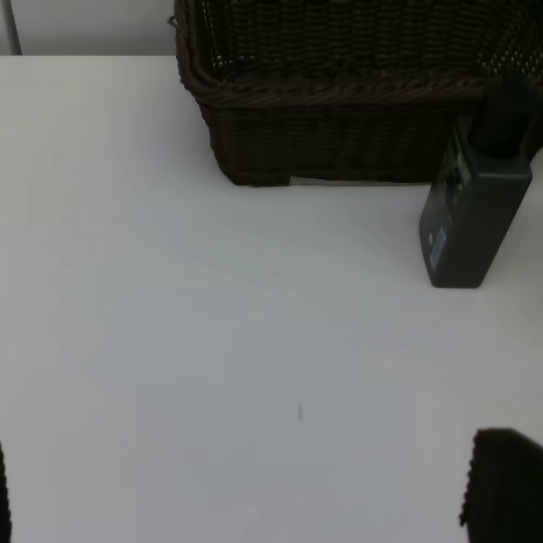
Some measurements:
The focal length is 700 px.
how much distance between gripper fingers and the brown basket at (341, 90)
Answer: 14.7 inches
